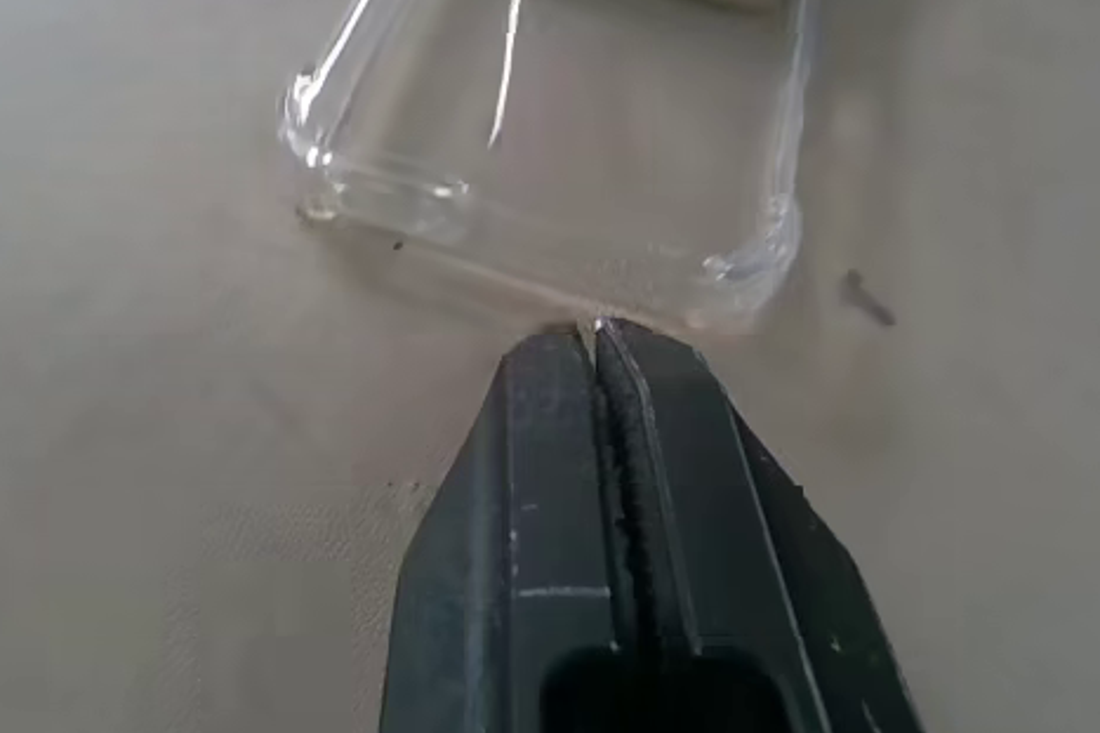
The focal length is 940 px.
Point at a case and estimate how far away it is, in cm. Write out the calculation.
Pixel: (557, 121)
Edge pixels: (352, 7), (794, 175)
Apparent span = √((794 − 352)² + (175 − 7)²) = 473 px
Real span ≈ 6.3 cm
Distance from the camera = focal length × real span ÷ apparent span = 940 × 6.3 ÷ 473 = 12.5 cm
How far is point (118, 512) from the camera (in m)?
0.091
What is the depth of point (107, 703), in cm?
8.3
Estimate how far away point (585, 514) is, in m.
0.064
